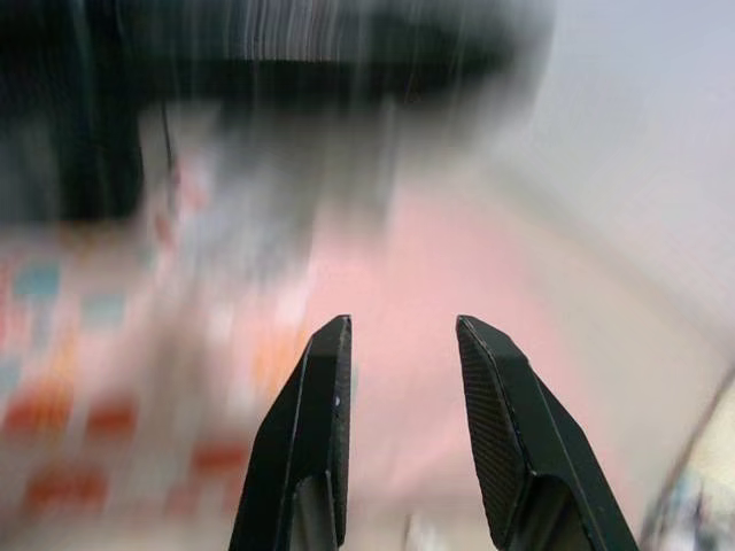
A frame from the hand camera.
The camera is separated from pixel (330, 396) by 7.9 centimetres.
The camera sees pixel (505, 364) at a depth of 8.6 centimetres.
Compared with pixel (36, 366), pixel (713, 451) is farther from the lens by 21.1 centimetres.
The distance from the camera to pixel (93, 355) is 31.5 centimetres.
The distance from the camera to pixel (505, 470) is 7.6 centimetres.
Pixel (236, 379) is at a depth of 33.4 centimetres.
